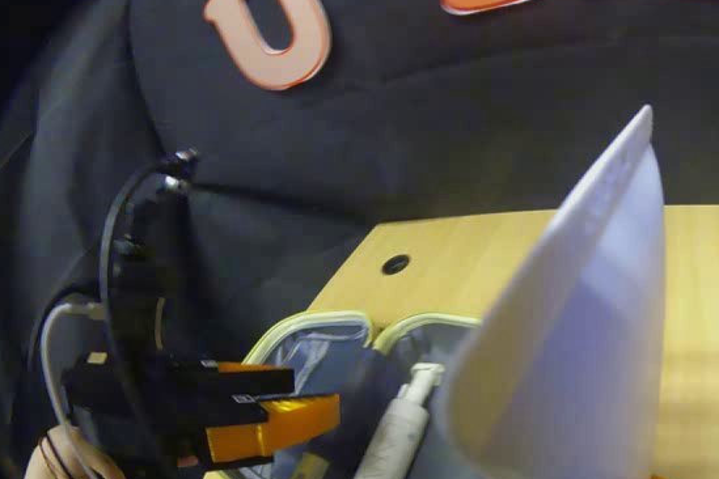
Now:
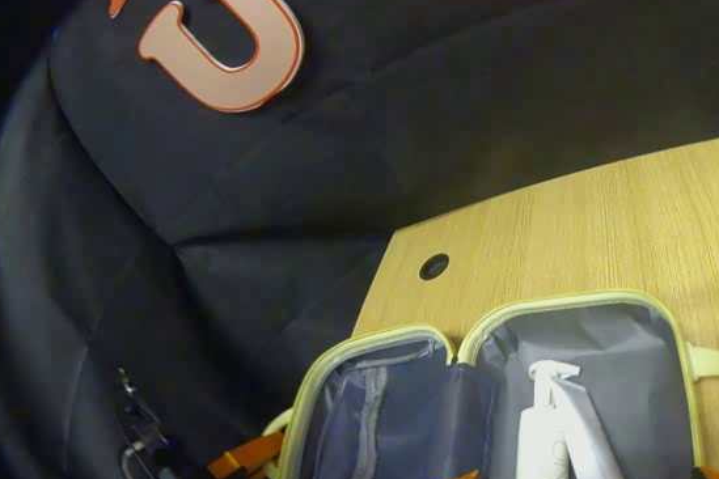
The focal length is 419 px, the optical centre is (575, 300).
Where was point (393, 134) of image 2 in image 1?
[388, 141]
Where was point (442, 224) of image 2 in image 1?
[416, 228]
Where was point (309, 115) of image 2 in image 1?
[323, 107]
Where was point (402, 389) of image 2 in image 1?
[331, 362]
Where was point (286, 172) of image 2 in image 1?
[296, 150]
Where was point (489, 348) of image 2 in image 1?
[403, 344]
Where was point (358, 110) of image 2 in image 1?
[364, 114]
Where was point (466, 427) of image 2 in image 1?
[361, 404]
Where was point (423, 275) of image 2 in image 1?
[384, 270]
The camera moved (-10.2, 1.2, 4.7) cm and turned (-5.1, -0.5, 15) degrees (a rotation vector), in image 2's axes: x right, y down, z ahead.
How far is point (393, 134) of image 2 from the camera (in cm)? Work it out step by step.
In image 1: (388, 141)
Lens distortion: too large to triangulate
Depth by eye ~ 47.6 cm
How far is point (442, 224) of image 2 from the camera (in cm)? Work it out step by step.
In image 1: (416, 228)
Lens distortion: too large to triangulate
Depth by eye ~ 67.5 cm
